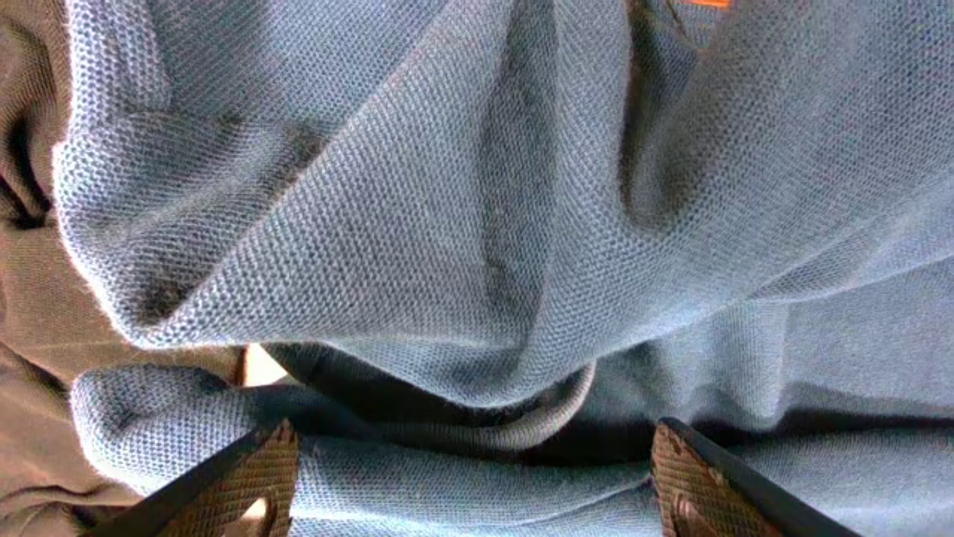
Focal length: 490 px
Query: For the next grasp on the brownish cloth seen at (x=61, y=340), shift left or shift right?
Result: left
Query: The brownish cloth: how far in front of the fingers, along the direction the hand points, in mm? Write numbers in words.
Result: fifty-eight millimetres
